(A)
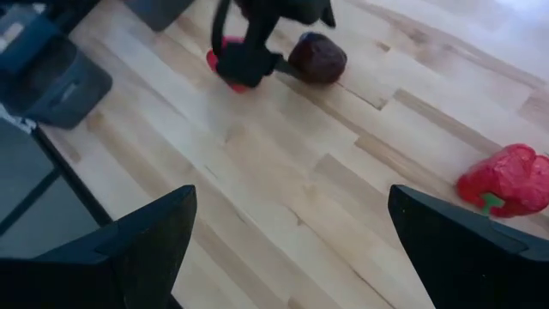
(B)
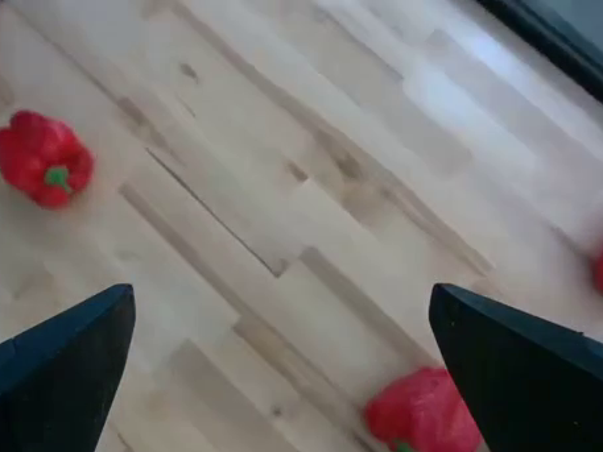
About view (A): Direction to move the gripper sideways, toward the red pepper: right.
